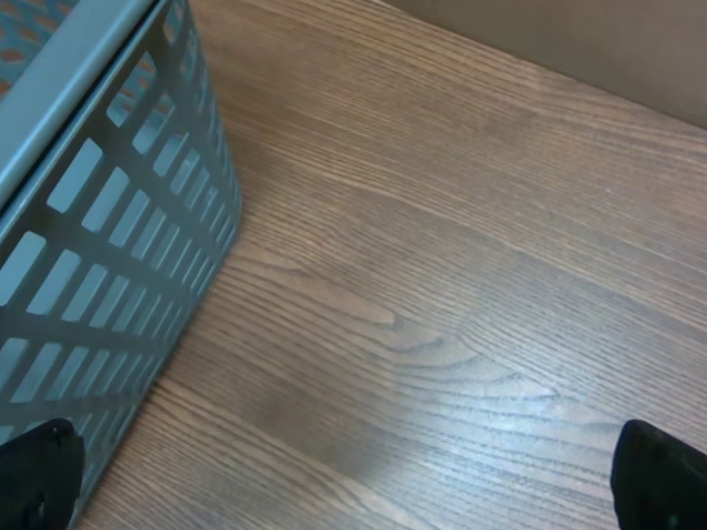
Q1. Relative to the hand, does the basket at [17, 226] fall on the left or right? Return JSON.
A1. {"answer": "left"}

